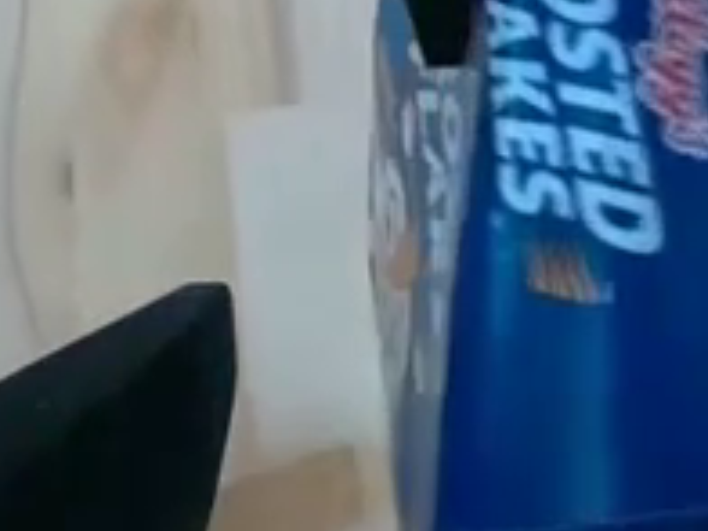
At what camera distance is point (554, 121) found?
87 millimetres

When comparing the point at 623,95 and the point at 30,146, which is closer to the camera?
the point at 623,95

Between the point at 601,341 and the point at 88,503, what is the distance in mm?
36

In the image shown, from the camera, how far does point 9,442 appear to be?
0.254 feet

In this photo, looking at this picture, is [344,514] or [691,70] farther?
[344,514]

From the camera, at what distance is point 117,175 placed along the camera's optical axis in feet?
1.048

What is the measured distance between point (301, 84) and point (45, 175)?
0.074 meters

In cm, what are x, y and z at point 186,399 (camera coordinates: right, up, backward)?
(-1.3, -1.0, -9.7)

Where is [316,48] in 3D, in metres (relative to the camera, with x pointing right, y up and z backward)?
(-0.010, 0.058, -0.309)

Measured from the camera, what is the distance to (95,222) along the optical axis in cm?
32.0

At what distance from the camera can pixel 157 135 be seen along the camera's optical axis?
318mm

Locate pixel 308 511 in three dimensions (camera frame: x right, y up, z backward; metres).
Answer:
(-0.010, -0.060, -0.301)

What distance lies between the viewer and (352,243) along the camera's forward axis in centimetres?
30.3

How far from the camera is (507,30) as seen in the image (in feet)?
0.298

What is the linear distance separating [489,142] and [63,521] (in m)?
0.040

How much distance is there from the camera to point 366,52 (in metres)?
0.305

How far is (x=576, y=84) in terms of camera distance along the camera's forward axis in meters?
0.087

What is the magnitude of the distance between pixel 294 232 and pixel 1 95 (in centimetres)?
9.2

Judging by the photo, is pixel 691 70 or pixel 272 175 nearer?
pixel 691 70

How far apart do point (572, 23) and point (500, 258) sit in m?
0.019
